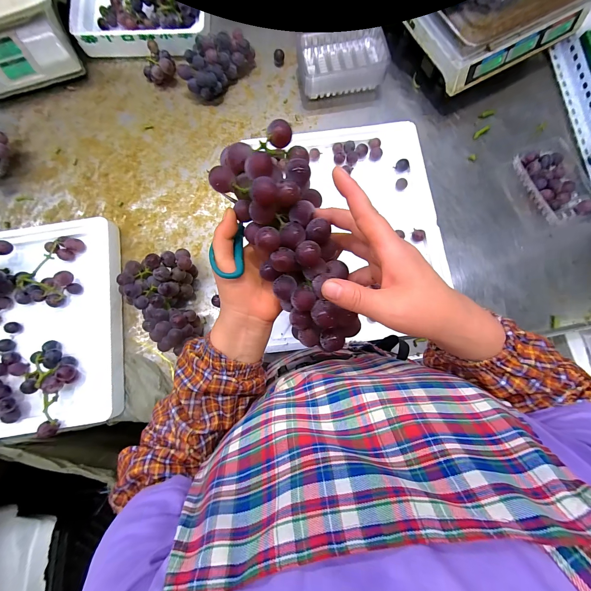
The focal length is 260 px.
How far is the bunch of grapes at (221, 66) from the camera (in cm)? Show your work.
Opposite edges: (187, 87), (244, 37)
Physical span ≈ 16.8 cm
Span in pixels = √((244 − 187)² + (87 − 37)²) = 76 px
Distance from the camera = focal length × physical span / span in pixels = 260 × 16.8 / 76 = 57.5 cm
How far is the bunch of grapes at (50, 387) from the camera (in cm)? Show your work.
Opposite edges: (66, 355), (35, 437)
Physical span ≈ 15.7 cm
Span in pixels = √((66 − 35)² + (437 − 355)²) = 88 px
Distance from the camera = focal length × physical span / span in pixels = 260 × 15.7 / 88 = 46.4 cm
